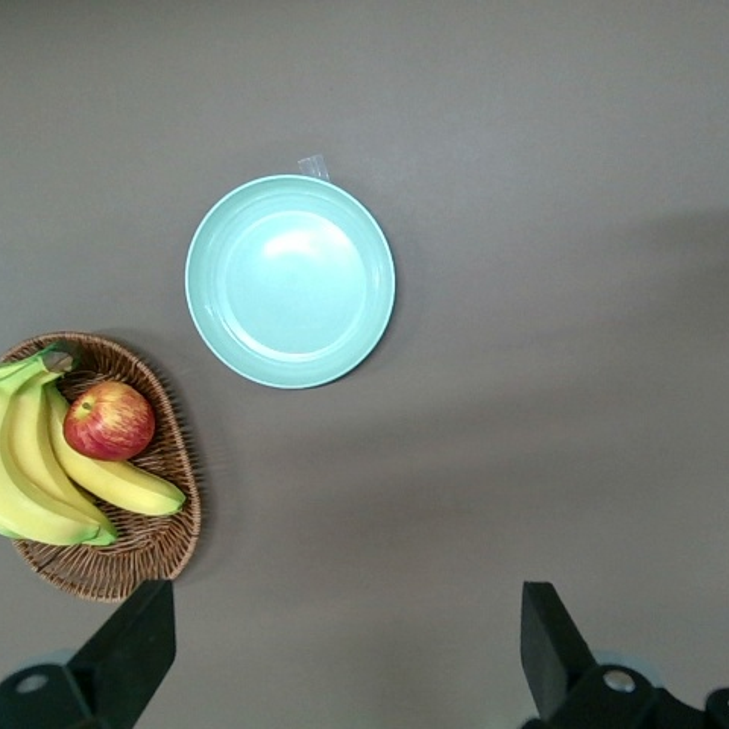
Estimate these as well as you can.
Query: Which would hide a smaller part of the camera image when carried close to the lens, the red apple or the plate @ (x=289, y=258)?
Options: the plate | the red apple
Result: the red apple
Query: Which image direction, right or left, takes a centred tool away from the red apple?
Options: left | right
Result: right
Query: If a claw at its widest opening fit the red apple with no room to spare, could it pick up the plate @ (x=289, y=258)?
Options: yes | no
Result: no
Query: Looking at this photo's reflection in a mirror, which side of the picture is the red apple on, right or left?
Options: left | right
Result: right
